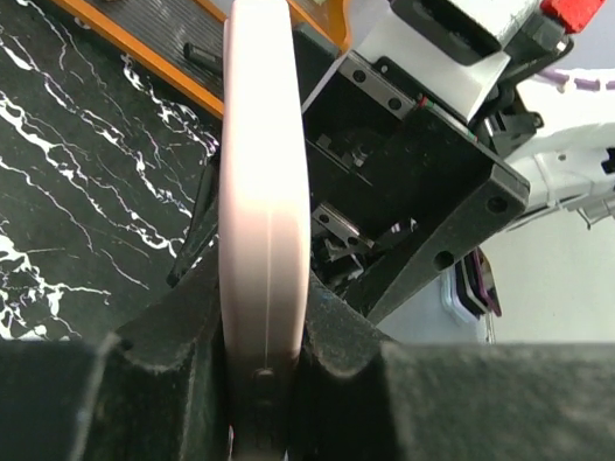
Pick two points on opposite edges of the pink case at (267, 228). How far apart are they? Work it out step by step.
True size ≈ 1.2 cm
Opposite edges: (218, 228), (309, 228)
Apparent size = 309 - 218 = 91 px
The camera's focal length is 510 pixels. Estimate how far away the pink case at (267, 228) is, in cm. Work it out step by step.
Depth = focal length × true size / apparent size = 510 × 1.2 / 91 = 6.7 cm
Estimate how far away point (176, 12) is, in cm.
62.5
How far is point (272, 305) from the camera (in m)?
0.07
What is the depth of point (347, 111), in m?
0.22
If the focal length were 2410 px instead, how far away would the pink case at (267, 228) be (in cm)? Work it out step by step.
Depth = focal length × true size / apparent size = 2410 × 1.2 / 91 = 31.8 cm
